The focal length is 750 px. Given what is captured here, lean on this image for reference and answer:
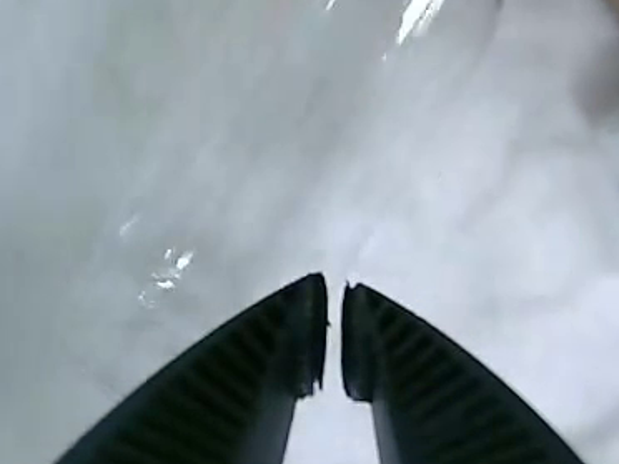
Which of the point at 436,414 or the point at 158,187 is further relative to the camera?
the point at 158,187

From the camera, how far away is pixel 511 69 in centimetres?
15.3

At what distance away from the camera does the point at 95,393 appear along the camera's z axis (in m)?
0.163

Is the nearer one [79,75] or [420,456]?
[420,456]

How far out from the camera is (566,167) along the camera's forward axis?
156 millimetres

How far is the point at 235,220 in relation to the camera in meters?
0.158

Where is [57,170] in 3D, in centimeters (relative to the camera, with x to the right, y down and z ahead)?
(-5.0, -1.2, 15.6)

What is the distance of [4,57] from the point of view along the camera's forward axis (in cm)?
15.3

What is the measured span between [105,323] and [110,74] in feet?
0.168

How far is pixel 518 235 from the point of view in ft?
0.521

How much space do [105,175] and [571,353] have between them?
0.108m

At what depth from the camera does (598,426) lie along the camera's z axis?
17.1cm

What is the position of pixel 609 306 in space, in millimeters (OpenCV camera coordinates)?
(67, 17, 163)

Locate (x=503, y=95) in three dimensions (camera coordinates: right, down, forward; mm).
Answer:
(41, -29, 154)

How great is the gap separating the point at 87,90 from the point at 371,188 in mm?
60

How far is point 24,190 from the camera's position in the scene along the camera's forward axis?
157mm

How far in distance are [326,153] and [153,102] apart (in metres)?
0.036

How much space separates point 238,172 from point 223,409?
0.063 metres

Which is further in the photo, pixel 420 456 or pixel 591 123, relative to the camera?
pixel 591 123

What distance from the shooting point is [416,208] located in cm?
15.7

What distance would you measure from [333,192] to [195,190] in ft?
0.093
